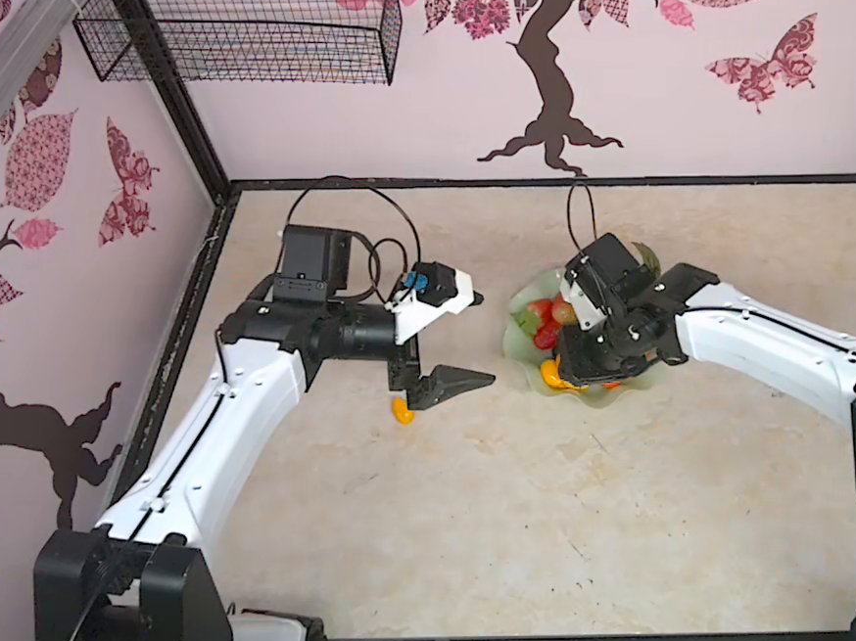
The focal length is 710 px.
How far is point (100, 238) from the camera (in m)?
0.94
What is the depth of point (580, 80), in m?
1.14
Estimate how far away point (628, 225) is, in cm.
117.7
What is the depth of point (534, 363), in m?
0.97
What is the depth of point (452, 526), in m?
0.87
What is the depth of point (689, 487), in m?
0.90
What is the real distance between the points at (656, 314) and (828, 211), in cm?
68.8
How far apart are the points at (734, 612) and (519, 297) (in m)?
0.47
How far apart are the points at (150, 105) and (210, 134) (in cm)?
12.8
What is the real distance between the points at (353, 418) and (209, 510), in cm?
50.6
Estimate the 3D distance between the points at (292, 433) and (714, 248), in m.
0.69
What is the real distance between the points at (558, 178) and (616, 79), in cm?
21.0
